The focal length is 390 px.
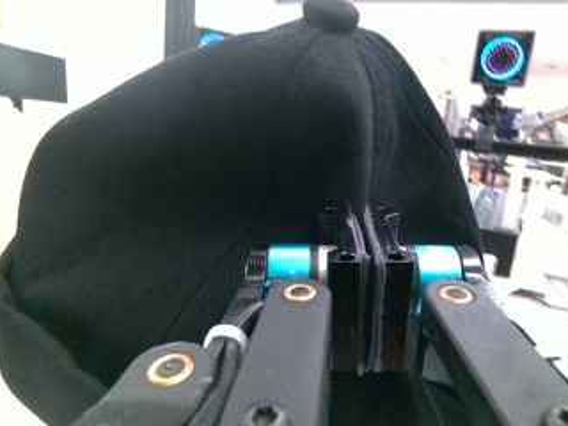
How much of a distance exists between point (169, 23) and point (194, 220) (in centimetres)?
125.5

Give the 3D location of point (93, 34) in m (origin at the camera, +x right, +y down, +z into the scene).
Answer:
(-1.573, -1.479, 3.313)

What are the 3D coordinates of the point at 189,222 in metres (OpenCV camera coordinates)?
(-0.035, 0.004, 0.149)

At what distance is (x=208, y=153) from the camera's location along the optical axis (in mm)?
143

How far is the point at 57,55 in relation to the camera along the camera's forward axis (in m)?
3.09

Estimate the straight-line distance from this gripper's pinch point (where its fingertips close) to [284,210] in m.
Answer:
0.03

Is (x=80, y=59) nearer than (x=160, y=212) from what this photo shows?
No

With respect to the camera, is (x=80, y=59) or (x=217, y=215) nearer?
(x=217, y=215)

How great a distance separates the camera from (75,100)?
328.1cm

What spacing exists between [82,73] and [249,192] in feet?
12.23

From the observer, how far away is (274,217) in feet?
0.46

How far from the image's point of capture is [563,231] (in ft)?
12.33

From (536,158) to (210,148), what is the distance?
125.1 centimetres

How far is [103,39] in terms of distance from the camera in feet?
10.95

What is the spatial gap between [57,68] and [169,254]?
359.2 cm

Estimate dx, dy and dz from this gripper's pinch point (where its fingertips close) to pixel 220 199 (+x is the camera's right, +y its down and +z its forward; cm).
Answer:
(-4.2, -1.2, 3.3)

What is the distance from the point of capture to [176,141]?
146 mm

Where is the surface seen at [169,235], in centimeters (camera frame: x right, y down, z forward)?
(-4.3, 0.8, 15.0)

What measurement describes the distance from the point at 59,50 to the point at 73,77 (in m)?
0.21

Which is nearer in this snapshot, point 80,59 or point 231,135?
point 231,135

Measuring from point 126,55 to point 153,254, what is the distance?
374.9cm

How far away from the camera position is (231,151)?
140 mm

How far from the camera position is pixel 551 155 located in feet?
3.54
